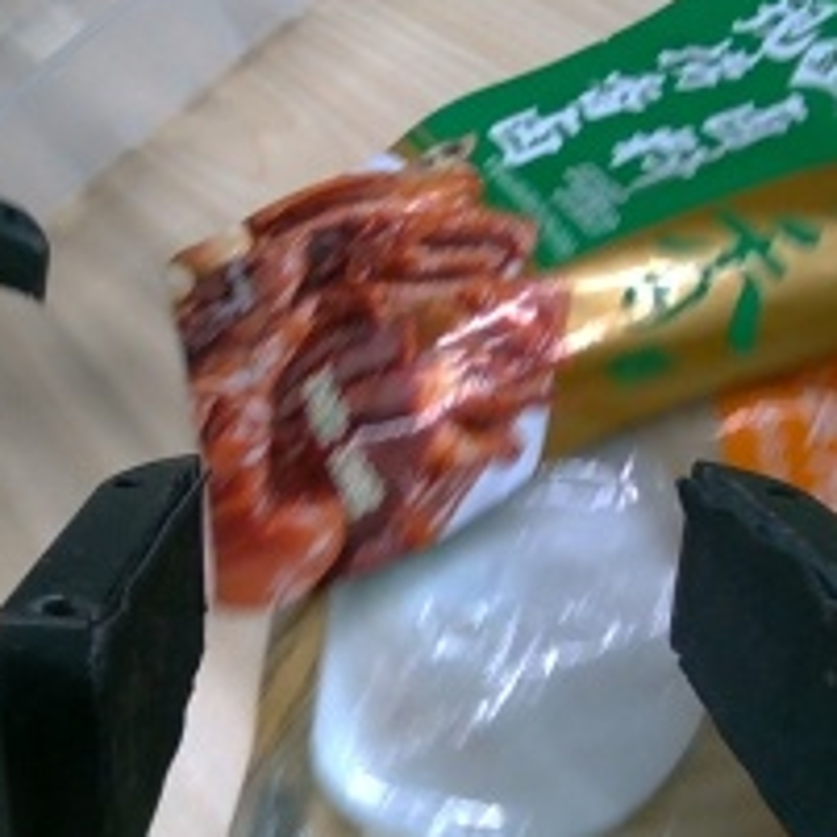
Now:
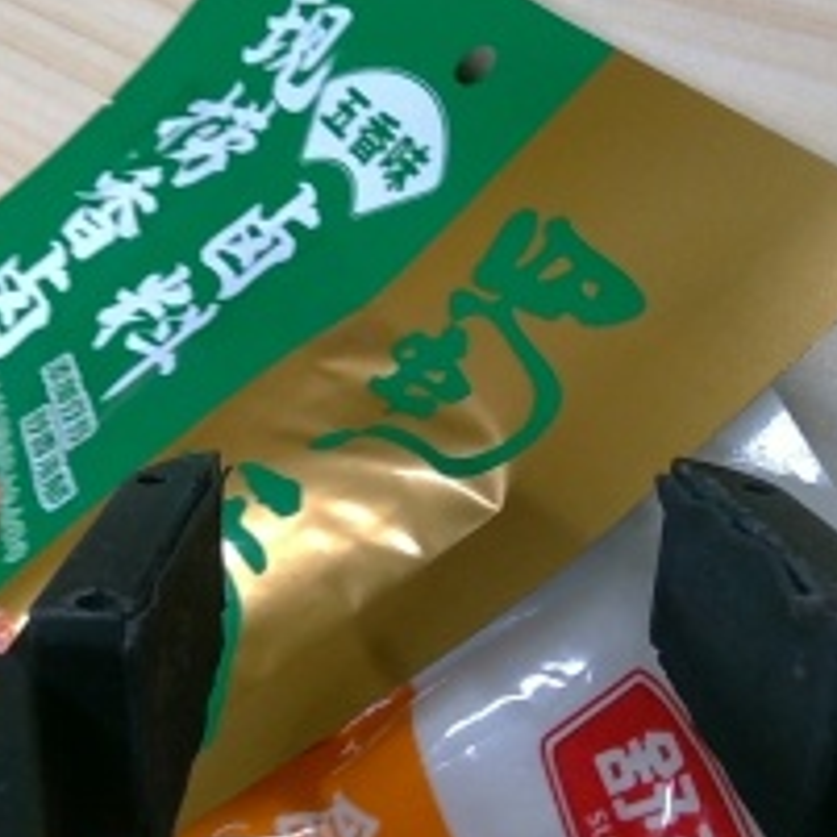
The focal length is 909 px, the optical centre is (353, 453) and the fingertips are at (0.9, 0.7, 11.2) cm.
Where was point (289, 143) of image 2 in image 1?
[777, 74]
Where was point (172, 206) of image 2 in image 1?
[674, 98]
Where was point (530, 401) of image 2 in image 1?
out of view
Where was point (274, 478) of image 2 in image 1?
[798, 230]
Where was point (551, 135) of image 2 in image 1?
out of view
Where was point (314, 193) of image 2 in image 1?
[802, 100]
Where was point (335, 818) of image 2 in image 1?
out of view
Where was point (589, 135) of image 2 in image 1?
out of view
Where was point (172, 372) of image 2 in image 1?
[692, 178]
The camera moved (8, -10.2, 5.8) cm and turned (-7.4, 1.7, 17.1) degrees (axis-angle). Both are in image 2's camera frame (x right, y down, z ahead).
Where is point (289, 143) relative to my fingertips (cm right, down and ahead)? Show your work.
Same point in image 1: (777, 74)
Lens distortion: small
Without the rotation = (777, 74) rotated by (7.4, -1.7, -17.1) degrees = (620, -180)
Disparity in x = 620 - 289 = 331 px
Pixels from centre = 620 - 353 = 267 px
Depth = (focal length · move right - pixels from centre · move ahead) / disparity = (909 · 8 - 267 · 5.8) / 331 = (7272 - 1548.6) / 331 = 5723.4 / 331 = 17.3 cm
Right of the camera = (x - centre x) · depth / focal length = (289 - 353) · 17.3 / 909 = -1.2 cm
Down from the camera = (y - centre y) · depth / focal length = (143 - 453) · 17.3 / 909 = -5.9 cm
From the fingertips = (right, down, depth) - fingertips = (-1.2, -5.9, 17.3) - (0.9, 0.7, 11.2) = (-2.1, -6.6, 6.1) cm
Would the fingertips close on that exact spot? no
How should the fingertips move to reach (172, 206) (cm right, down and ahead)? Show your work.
Same point in image 1: (674, 98)
Lens distortion: small
Without the rotation = (674, 98) rotated by (7.4, -1.7, -17.1) degrees = (522, -122)
Disparity in x = 522 - 172 = 350 px
Pixels from centre = 522 - 353 = 169 px
Depth = (focal length · move right - pixels from centre · move ahead) / disparity = (909 · 8 - 169 · 5.8) / 350 = (7272 - 980.2) / 350 = 6291.8 / 350 = 18.0 cm
Right of the camera = (x - centre x) · depth / focal length = (172 - 353) · 18.0 / 909 = -3.6 cm
Down from the camera = (y - centre y) · depth / focal length = (206 - 453) · 18.0 / 909 = -4.9 cm
From the fingertips = (right, down, depth) - fingertips = (-3.6, -4.9, 18.0) - (0.9, 0.7, 11.2) = (-4.5, -5.6, 6.8) cm
Would the fingertips close on that exact spot? no
